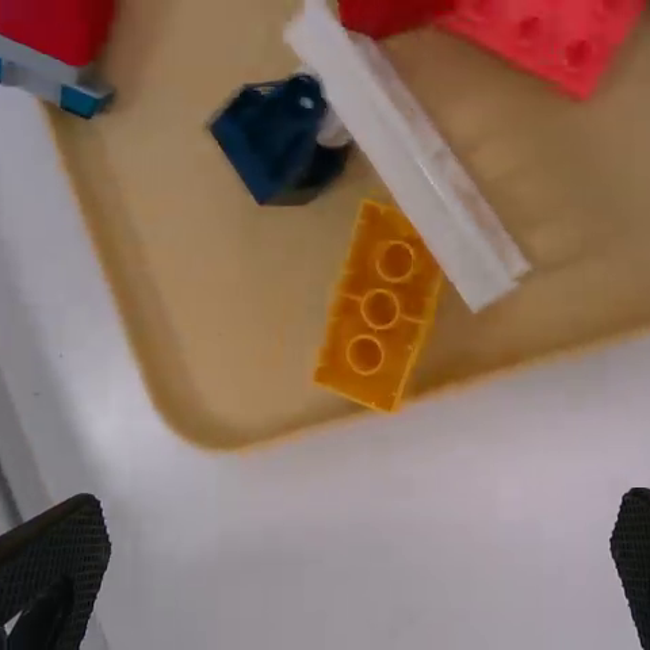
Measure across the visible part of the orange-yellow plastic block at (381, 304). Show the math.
Physical size ≈ 3.3 cm
Edges: (335, 291), (433, 320)
Apparent size = √((433 − 335)² + (320 − 291)²) = 102 px
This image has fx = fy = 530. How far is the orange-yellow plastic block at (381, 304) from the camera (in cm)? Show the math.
Depth = focal length × physical size ÷ apparent size = 530 × 3.3 ÷ 102 = 17.1 cm
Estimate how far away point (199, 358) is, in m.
0.220
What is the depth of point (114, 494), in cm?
24.7
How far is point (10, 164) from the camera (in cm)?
23.8
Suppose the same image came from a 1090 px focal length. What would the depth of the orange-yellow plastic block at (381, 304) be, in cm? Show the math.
Depth = focal length × physical size ÷ apparent size = 1090 × 3.3 ÷ 102 = 35.3 cm
